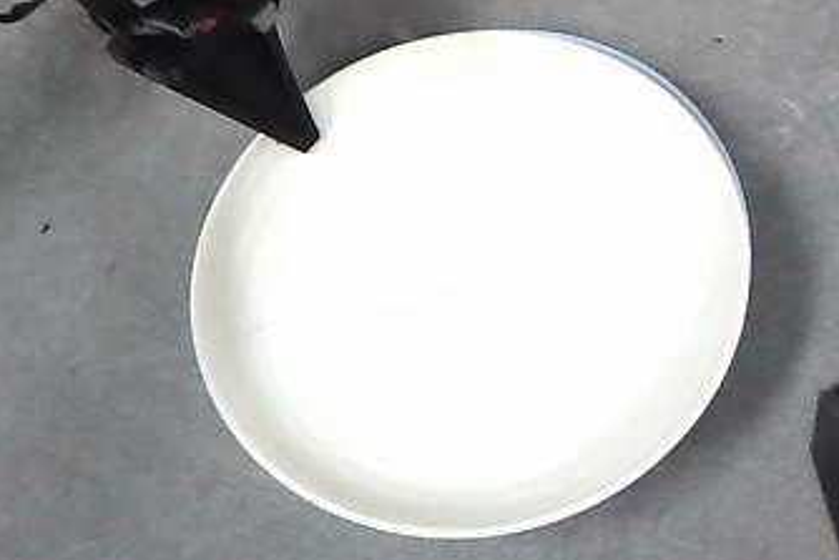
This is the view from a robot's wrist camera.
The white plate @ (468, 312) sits 0.452 meters from the camera.
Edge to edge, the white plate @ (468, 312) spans 0.215 meters.
